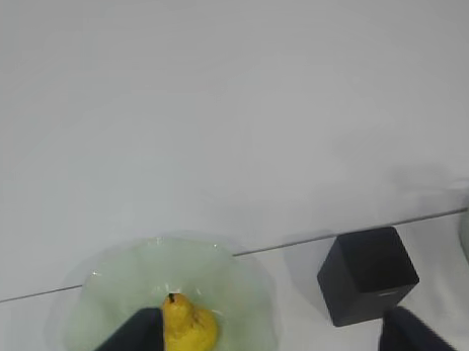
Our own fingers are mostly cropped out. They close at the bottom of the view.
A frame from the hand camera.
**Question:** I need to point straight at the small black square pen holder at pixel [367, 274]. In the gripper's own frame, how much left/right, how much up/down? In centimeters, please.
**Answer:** Move the gripper 10.8 cm right and 18.5 cm down.

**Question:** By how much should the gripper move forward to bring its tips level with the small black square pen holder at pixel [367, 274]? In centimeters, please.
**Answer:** Estimated 37.9 cm.

